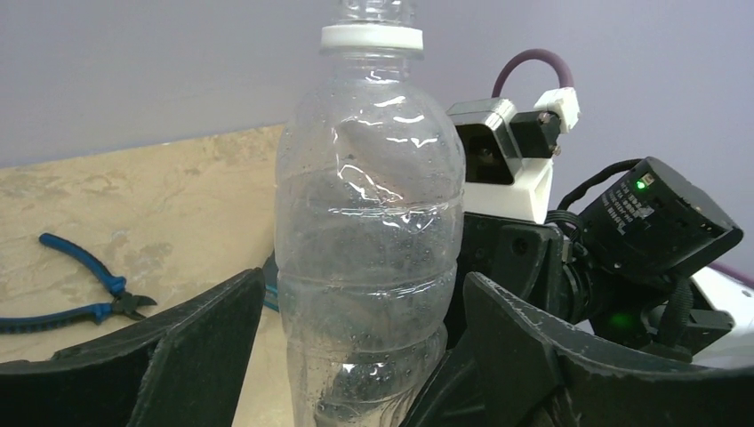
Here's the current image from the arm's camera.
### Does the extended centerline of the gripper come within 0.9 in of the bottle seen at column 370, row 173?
No.

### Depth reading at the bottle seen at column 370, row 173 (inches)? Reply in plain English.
The bottle seen at column 370, row 173 appears at a camera distance of 4 in.

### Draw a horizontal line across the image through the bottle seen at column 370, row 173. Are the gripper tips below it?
Yes.

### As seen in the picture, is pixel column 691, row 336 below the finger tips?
Yes.

